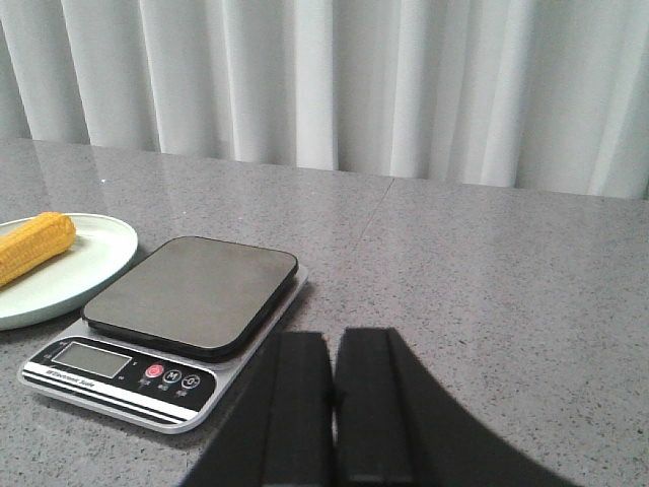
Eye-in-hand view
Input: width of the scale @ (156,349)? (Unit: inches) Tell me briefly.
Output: To fit around the scale @ (156,349), the fingers should spread 7.7in.
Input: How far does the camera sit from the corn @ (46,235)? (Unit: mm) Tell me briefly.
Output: Measured from the camera, the corn @ (46,235) is 502mm away.
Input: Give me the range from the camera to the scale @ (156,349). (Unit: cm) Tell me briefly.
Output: The estimated depth of the scale @ (156,349) from the camera is 36.7cm.
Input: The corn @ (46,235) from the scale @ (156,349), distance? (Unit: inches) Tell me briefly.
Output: The distance of the corn @ (46,235) from the scale @ (156,349) is about 8.7in.
